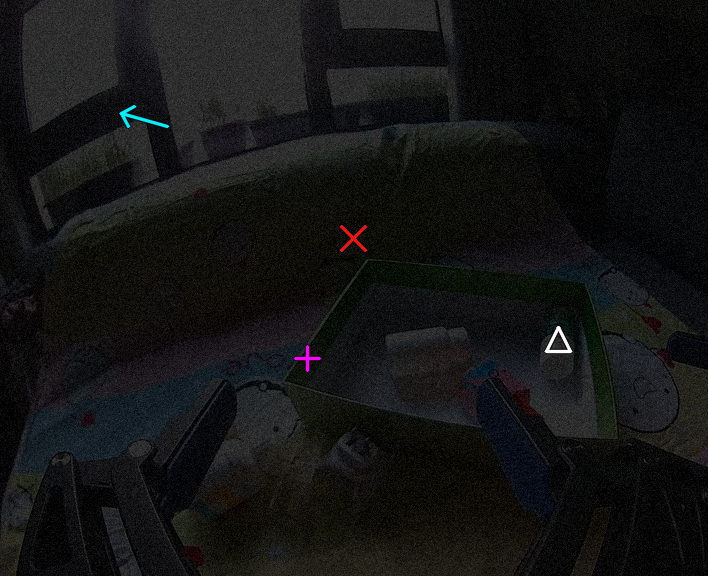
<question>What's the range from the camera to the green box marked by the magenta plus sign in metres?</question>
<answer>0.286 meters</answer>
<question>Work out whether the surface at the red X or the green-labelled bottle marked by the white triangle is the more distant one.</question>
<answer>The surface at the red X</answer>
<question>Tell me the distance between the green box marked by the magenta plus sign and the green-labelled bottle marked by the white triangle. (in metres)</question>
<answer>0.247 meters</answer>
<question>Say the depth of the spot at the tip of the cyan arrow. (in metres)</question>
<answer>0.761 meters</answer>
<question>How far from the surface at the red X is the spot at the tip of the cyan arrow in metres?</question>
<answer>0.981 meters</answer>
